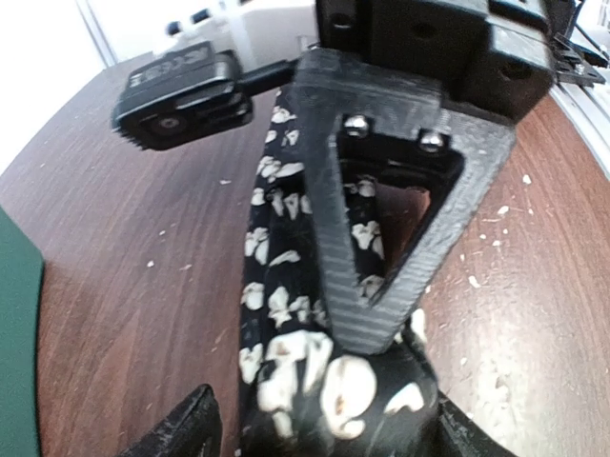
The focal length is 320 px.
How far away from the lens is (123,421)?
10.9 cm

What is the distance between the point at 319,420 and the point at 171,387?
0.274ft

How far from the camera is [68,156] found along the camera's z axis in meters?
0.28

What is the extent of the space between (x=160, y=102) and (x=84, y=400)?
0.466ft

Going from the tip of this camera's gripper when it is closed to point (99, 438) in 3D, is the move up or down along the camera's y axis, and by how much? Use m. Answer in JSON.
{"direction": "down", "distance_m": 0.039}

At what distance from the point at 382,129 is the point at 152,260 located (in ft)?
0.46

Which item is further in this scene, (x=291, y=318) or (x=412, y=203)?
(x=412, y=203)

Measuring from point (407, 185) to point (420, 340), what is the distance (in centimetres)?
5.5

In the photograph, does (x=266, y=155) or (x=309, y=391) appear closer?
(x=309, y=391)

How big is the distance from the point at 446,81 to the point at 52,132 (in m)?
0.53

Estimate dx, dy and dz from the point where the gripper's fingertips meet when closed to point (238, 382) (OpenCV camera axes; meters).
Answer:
(-0.031, 0.004, 0.023)

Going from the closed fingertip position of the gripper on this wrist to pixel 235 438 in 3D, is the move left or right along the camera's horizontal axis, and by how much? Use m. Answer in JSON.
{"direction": "left", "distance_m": 0.030}

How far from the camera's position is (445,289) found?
0.412 feet

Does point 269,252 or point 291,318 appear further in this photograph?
point 269,252

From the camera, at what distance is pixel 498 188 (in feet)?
0.50

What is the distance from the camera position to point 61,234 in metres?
0.20

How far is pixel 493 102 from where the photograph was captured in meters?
0.07

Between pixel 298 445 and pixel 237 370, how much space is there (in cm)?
6.2

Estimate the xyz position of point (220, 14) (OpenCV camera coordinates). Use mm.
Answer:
(-32, -77, 89)

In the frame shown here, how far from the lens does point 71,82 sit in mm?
461

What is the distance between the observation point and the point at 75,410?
0.371 ft

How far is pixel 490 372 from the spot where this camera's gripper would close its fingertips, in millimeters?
66

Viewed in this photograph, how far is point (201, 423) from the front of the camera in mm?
78

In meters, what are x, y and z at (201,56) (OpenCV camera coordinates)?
(-0.039, -0.064, 0.096)

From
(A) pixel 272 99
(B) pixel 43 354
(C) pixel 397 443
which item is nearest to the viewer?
(C) pixel 397 443

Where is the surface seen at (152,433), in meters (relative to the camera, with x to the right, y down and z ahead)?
(-0.039, 0.047, 0.061)

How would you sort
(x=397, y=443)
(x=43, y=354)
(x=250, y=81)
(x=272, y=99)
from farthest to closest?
(x=272, y=99) → (x=43, y=354) → (x=250, y=81) → (x=397, y=443)
